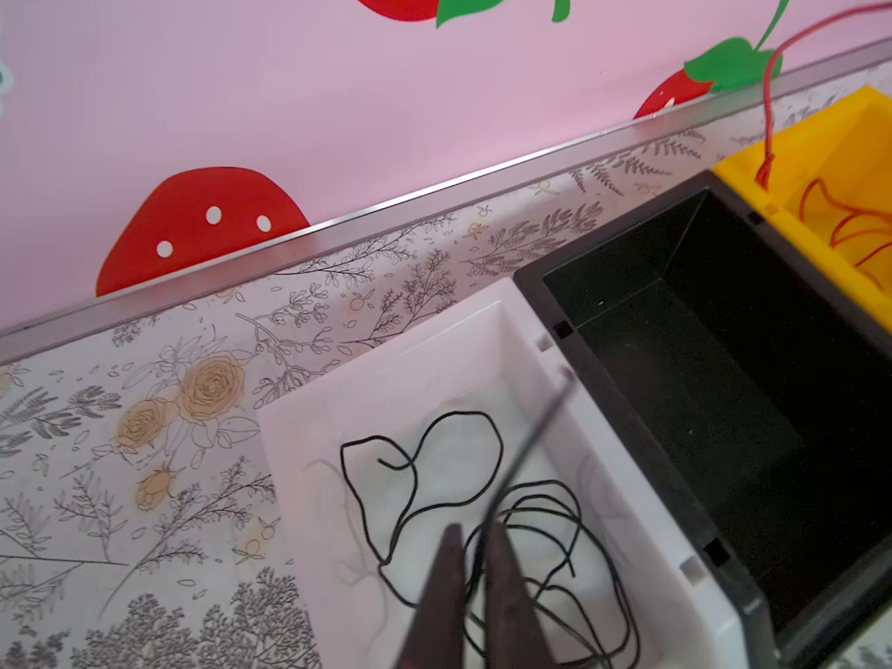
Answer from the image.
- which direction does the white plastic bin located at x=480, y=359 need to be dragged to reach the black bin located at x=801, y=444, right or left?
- right
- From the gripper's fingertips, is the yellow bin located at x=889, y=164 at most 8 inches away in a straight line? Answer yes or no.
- no
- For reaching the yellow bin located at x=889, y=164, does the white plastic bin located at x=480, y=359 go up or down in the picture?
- up
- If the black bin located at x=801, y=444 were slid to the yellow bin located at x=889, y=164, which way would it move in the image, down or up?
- up
